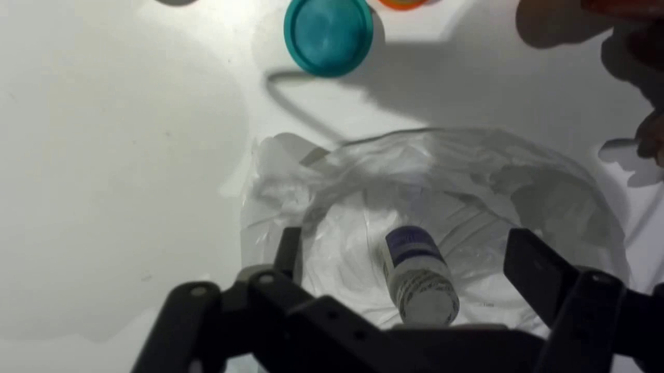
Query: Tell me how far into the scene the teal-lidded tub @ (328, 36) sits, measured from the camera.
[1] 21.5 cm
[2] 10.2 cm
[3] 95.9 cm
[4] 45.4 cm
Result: 1
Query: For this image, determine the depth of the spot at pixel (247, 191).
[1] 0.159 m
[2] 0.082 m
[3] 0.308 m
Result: 3
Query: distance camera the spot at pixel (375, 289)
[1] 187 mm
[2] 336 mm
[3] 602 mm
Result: 2
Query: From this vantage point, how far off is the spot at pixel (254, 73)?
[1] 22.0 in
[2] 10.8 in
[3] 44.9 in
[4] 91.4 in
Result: 2
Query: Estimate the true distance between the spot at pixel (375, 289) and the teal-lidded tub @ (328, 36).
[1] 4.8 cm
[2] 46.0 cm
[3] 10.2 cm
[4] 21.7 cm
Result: 4
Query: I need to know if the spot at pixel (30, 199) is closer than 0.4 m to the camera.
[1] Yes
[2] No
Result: 1
